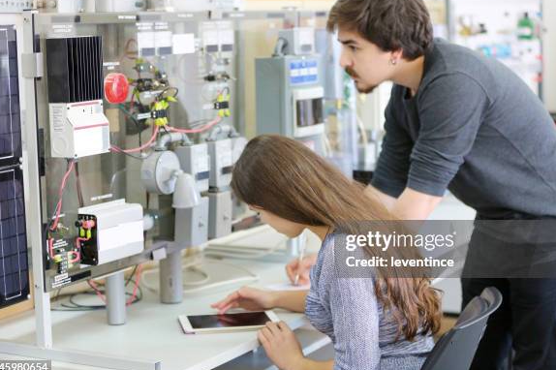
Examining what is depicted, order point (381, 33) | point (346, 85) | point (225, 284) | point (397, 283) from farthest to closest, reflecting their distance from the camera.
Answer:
point (346, 85) > point (225, 284) > point (381, 33) > point (397, 283)

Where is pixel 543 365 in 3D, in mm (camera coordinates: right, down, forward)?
(657, 446, 2265)

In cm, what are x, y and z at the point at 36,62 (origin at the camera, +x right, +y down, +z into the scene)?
(-49, -25, 187)

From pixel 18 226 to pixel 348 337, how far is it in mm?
798

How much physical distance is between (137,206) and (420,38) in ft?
2.59

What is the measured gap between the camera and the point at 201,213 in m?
2.43

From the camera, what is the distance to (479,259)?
240 centimetres

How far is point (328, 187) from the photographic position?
1.91 metres

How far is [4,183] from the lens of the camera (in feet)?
6.63

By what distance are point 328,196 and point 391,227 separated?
15 centimetres

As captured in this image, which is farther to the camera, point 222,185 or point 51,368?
point 222,185

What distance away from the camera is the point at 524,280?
224 cm

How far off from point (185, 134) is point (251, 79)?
0.40 metres

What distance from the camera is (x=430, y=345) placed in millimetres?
1937

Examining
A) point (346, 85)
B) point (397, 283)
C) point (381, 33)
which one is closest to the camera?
point (397, 283)

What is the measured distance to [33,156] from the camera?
1905mm

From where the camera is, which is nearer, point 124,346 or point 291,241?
point 124,346

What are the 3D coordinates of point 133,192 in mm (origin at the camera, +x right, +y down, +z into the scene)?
(-358, 18, 2273)

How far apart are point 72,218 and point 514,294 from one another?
1.09m

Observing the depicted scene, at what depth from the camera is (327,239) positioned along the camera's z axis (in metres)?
1.89

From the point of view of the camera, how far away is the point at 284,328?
210cm

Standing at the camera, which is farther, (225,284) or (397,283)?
(225,284)

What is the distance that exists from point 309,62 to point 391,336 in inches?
46.5
